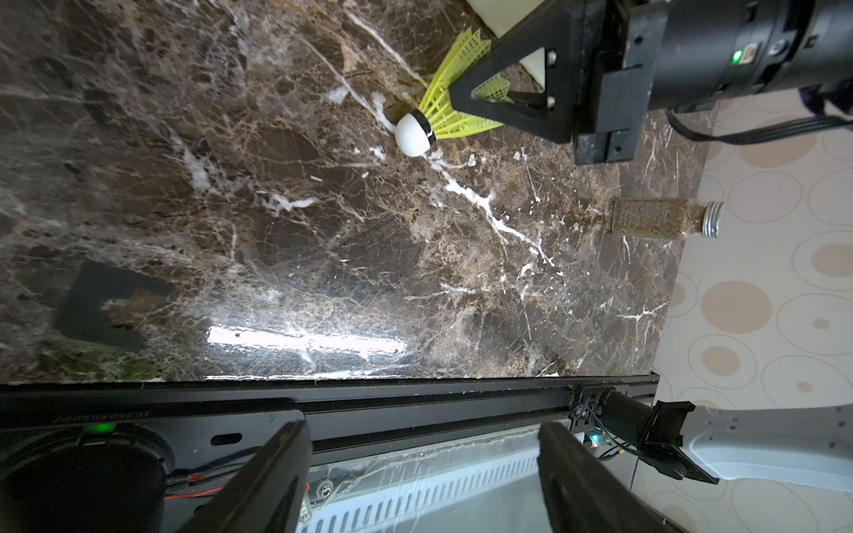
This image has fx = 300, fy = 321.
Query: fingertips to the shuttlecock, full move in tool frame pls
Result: right 0.8 cm / up 7.9 cm / forward 16.8 cm
